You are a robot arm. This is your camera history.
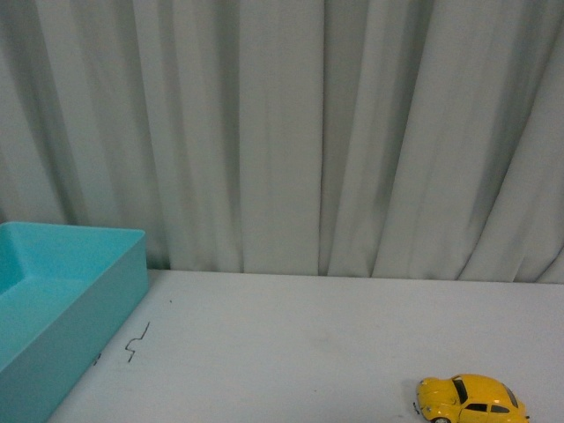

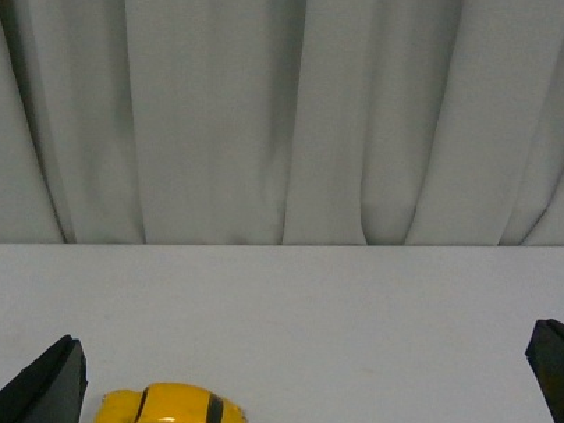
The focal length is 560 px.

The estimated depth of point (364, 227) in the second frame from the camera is 58 cm.
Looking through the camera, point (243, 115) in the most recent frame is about 49 cm away.
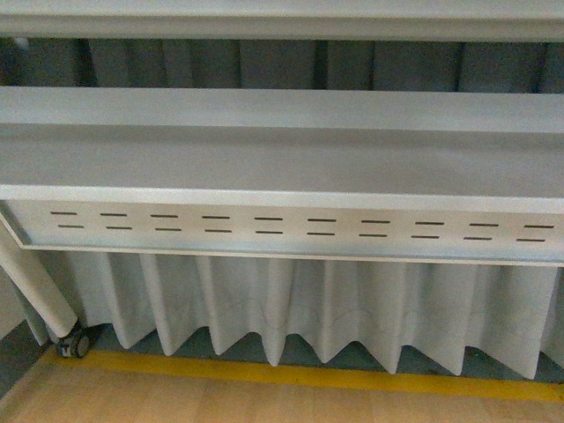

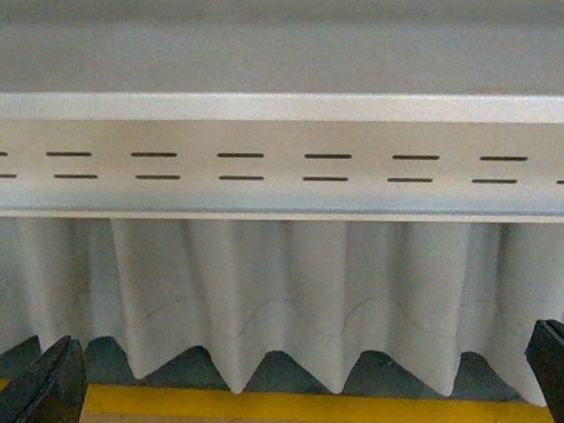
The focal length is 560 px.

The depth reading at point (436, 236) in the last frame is 73 cm.
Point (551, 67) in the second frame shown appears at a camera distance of 46 cm.
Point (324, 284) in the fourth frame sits 77 cm from the camera.
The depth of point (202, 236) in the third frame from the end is 58 cm.
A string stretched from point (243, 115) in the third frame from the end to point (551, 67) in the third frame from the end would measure 25 cm.
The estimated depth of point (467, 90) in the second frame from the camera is 47 cm.
